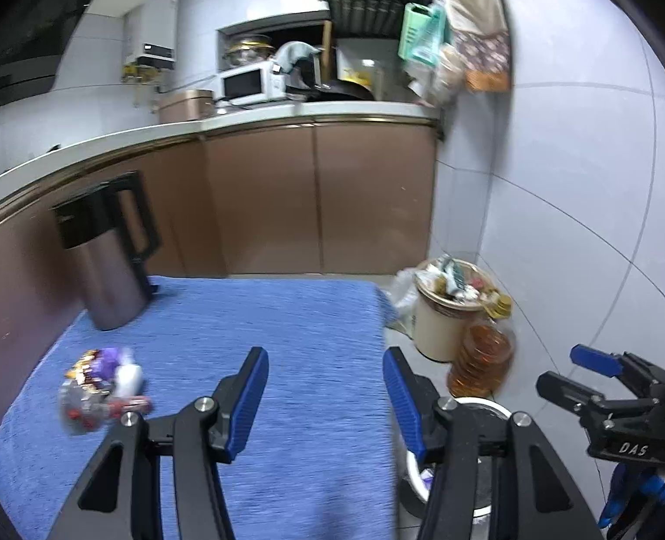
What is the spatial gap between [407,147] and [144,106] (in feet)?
4.72

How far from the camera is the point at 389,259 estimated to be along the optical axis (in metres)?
1.13

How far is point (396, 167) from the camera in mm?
930

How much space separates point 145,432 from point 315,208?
3.337ft

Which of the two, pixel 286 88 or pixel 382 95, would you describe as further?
pixel 382 95

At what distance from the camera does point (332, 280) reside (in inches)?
17.99

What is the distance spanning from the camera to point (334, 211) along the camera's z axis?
1.03 metres

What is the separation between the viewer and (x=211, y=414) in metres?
0.07

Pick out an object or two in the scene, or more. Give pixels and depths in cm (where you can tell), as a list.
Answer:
- white-rimmed bin (478, 407)
- black handle (150, 219): 35.9 cm
- blue-clothed table (264, 329): 35.5 cm
- oil bottle (482, 363): 60.2 cm

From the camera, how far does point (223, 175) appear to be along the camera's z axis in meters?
0.97

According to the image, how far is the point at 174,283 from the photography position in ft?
1.52

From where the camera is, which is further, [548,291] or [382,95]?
[382,95]

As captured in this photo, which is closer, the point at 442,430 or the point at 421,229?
the point at 442,430

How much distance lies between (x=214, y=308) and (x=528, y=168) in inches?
31.26

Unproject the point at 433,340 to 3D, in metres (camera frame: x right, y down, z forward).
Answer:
(0.328, 0.224, 0.802)

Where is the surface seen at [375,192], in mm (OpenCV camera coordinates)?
(165, -295, 986)

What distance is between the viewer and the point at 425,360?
0.85 m

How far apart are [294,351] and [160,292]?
0.31m
